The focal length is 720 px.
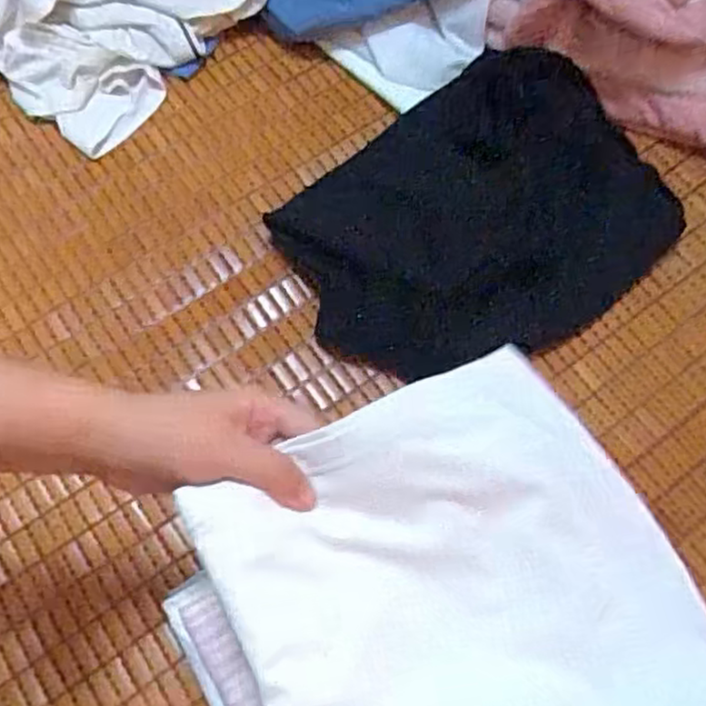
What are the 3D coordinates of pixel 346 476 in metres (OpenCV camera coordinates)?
(-0.003, 0.061, 0.358)

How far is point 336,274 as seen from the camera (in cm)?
67.5

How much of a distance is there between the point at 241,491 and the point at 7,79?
596 mm

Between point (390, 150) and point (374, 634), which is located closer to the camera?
point (374, 634)

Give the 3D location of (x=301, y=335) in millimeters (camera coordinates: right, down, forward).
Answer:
(-48, -16, 662)

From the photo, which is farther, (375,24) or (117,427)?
(375,24)

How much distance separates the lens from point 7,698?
0.542 metres

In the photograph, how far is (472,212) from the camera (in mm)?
660

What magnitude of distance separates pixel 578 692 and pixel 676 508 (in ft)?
1.034

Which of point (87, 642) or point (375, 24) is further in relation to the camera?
point (375, 24)

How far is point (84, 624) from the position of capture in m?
0.566

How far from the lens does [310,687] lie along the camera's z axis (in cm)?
33.2

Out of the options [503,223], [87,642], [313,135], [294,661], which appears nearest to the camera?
[294,661]

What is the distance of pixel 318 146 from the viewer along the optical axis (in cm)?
73.7

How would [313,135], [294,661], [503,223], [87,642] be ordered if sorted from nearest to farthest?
[294,661] → [87,642] → [503,223] → [313,135]

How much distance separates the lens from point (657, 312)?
679mm

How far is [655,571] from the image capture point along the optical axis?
376 millimetres

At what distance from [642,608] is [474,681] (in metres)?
0.095

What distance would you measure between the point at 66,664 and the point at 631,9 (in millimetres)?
748

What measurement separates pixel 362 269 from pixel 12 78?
0.417 m

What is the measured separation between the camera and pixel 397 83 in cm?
75.6

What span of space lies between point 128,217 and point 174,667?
1.342ft

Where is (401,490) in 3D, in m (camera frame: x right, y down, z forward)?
(0.024, 0.069, 0.361)
